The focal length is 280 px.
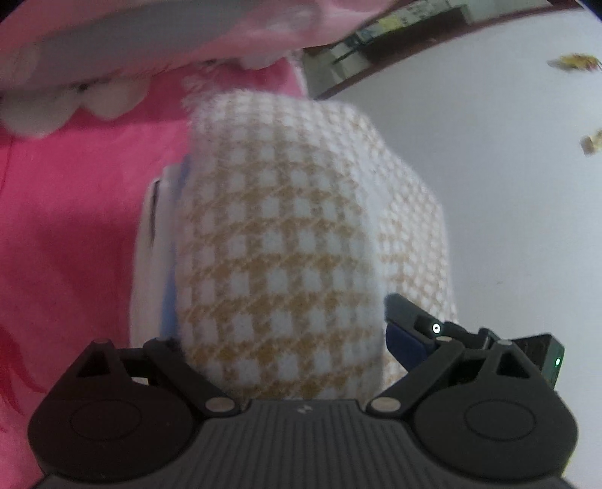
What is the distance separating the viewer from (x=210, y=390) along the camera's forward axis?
0.068 meters

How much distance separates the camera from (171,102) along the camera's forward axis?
296 mm

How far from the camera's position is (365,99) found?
1312 millimetres

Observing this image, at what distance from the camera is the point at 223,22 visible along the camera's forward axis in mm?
194

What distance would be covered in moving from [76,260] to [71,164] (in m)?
0.096

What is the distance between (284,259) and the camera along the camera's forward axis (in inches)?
3.95

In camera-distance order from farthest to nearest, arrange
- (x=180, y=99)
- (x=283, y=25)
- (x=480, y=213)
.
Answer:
(x=480, y=213)
(x=180, y=99)
(x=283, y=25)

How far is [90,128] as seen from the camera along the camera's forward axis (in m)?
0.207

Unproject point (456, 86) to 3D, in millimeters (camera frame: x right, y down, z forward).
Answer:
(692, -771, 951)

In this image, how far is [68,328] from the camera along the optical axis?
0.167m

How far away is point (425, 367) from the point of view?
0.076m

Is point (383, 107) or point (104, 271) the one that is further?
point (383, 107)

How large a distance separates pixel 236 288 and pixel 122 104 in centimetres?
30.2

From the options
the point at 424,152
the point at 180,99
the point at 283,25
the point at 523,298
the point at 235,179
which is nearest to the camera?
the point at 235,179

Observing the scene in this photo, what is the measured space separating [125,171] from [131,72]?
0.137m

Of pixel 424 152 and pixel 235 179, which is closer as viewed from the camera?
pixel 235 179

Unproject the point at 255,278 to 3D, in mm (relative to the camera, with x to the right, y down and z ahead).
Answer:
(-17, 7, 97)

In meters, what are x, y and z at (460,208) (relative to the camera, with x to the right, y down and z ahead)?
(0.578, -0.181, 0.909)

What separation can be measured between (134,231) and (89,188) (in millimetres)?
66

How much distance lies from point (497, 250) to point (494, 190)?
22.0cm

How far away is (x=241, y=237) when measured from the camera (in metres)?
0.099

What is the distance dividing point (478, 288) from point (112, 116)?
1.039 meters

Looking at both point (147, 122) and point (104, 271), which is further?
point (147, 122)
